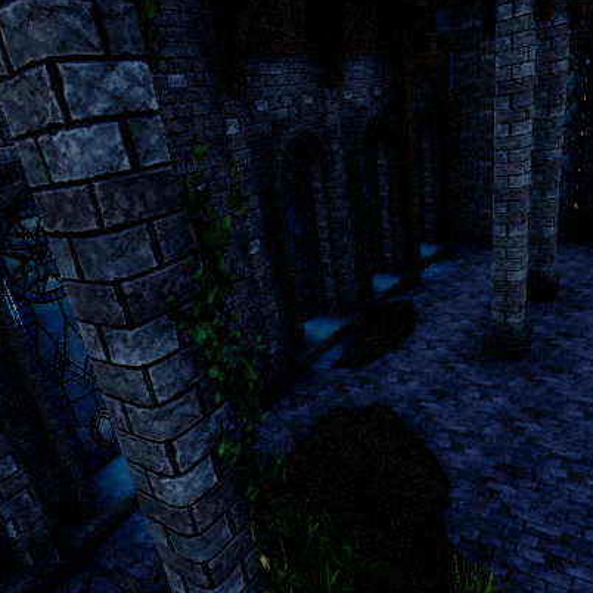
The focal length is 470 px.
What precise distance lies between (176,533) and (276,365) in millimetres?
6658

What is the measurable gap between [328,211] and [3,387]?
6.93 metres

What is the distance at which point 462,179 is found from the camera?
646 inches

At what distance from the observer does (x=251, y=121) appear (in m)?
8.13

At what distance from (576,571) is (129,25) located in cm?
610

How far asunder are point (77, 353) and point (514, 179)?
734cm

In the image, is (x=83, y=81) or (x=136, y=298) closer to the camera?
(x=83, y=81)

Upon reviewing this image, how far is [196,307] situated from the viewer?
7.04ft

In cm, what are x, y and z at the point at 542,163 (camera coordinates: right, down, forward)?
(518, -277, 1064)

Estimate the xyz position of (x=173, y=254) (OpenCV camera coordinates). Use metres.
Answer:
(-0.55, -0.18, 2.09)

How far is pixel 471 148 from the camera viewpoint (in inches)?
628

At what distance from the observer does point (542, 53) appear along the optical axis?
1006 cm

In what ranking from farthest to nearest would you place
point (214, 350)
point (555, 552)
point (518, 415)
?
point (518, 415) → point (555, 552) → point (214, 350)

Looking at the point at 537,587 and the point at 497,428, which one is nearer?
the point at 537,587

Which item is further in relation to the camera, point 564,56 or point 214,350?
point 564,56

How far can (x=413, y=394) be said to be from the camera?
8.49 meters

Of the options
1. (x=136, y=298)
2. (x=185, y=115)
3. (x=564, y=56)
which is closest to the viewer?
(x=136, y=298)

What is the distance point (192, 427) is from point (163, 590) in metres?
4.13

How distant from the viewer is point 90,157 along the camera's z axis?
1.76 m

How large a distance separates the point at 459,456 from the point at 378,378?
2.63m

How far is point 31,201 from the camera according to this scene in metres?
5.60

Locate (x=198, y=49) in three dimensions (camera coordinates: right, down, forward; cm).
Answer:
(-145, -354, 710)

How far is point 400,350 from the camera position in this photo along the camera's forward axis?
33.4 feet
